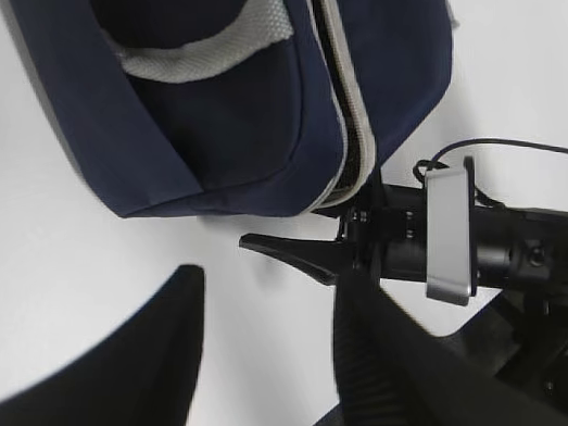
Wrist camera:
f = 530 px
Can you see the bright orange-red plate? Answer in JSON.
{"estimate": false}

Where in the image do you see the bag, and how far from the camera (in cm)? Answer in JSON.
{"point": [224, 86], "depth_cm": 20.2}

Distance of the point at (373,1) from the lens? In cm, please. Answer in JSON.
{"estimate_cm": 23.3}

